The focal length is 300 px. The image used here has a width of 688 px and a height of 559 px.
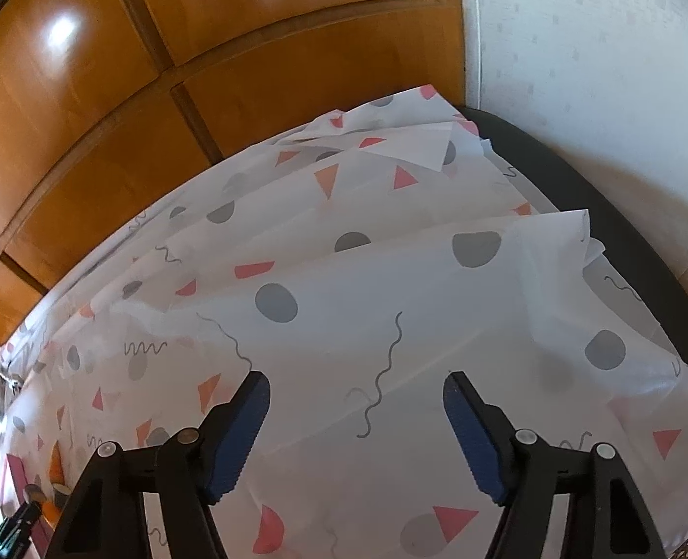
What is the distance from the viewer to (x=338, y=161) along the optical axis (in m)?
0.275

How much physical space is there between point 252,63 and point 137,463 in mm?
369

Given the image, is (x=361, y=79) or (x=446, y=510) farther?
(x=361, y=79)

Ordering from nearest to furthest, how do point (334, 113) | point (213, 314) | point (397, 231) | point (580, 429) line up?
point (580, 429) < point (213, 314) < point (397, 231) < point (334, 113)

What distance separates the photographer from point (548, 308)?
0.502 ft

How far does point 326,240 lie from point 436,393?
154 mm

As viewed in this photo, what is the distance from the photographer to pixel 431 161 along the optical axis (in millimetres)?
261

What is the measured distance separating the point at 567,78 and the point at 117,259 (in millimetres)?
597

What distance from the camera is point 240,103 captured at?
0.302 metres

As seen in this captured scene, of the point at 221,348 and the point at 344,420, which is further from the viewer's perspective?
the point at 221,348

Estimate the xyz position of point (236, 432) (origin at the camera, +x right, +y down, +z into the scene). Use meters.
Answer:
(-0.033, 0.046, 0.080)

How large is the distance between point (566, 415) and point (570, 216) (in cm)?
13.5

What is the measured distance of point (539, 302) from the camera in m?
0.158

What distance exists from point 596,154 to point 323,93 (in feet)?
1.130

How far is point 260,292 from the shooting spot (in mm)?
205

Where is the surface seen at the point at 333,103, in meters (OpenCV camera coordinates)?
(-0.015, -0.231, 0.348)

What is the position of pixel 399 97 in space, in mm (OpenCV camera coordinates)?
(54, -183, 261)

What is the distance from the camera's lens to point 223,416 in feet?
0.270

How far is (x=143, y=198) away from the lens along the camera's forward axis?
329 mm

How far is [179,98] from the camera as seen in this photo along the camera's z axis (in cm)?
26.4

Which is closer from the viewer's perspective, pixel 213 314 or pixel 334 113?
pixel 213 314

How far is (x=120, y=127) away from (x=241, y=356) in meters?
0.305

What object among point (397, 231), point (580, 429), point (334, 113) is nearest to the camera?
point (580, 429)
